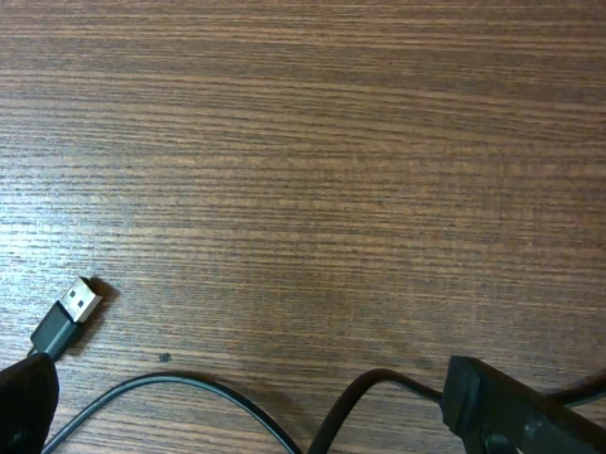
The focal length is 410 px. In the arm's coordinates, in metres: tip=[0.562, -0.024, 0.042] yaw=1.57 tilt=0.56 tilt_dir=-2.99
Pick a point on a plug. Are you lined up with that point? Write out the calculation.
Plug: pixel (57, 332)
Going straight down, the gripper lands at: (270, 342)
Gap right in the image ≈ -0.077 m
Gap up in the image ≈ 0.002 m
Image right, in the arm's axes = (cos(yaw), sin(yaw)) = (cos(1.57), sin(1.57)) = (0.001, 1.000)
Image up, in the arm's axes = (-sin(yaw), cos(yaw)) = (-1.000, 0.001)
Move = gap right · image right + gap up · image up = -0.077 · (0.001, 1.000) + 0.002 · (-1.000, 0.001) = (-0.002, -0.077) m
New position = tip + move = (0.562, -0.024) + (-0.002, -0.077) = (0.560, -0.101) m
Distance to move = √((-0.002)² + (-0.077)²) = 0.077 m
Lined up (within 0.02 m)? 0.077 ≥ 0.02, so no
